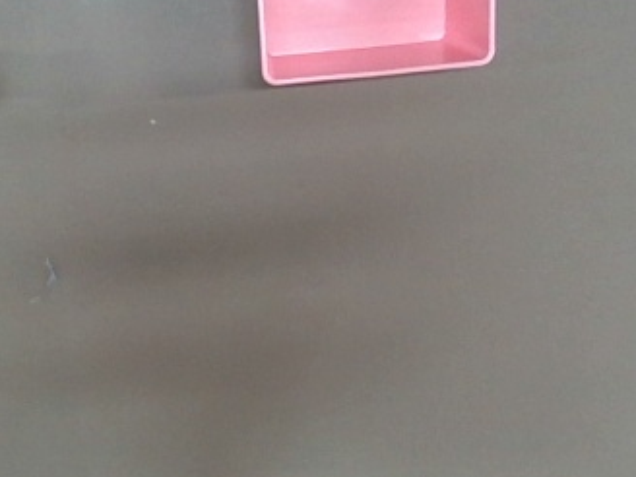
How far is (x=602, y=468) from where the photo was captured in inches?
27.29

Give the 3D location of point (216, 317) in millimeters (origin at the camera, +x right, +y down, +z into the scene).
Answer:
(-81, 61, 585)

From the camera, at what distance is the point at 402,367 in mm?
627

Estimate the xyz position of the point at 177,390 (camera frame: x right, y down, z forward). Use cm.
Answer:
(-11.5, 12.4, 60.1)

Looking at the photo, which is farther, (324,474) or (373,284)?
(324,474)

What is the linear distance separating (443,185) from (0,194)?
329 mm

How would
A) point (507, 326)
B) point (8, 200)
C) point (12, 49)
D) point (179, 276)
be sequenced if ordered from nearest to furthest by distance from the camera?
point (12, 49) → point (8, 200) → point (179, 276) → point (507, 326)

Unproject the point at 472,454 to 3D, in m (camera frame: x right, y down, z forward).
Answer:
(0.129, 0.185, 0.667)

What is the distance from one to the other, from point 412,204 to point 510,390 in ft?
0.622

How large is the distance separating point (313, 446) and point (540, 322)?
0.211 m

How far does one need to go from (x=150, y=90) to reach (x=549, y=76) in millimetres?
287

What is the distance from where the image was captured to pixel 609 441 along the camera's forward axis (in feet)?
2.246

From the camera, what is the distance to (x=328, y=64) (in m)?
0.507

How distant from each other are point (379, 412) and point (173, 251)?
0.222 metres

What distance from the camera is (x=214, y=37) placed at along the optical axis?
51.5 centimetres

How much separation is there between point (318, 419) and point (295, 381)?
0.042 metres

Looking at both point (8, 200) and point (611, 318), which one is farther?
point (611, 318)

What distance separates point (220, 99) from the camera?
53.0cm

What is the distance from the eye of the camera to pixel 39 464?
604 mm

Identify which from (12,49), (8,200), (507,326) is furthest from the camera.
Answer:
(507,326)

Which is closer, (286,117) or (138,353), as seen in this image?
(286,117)

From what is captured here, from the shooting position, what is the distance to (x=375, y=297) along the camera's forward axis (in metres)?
0.602

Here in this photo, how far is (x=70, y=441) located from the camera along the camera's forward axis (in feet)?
1.970
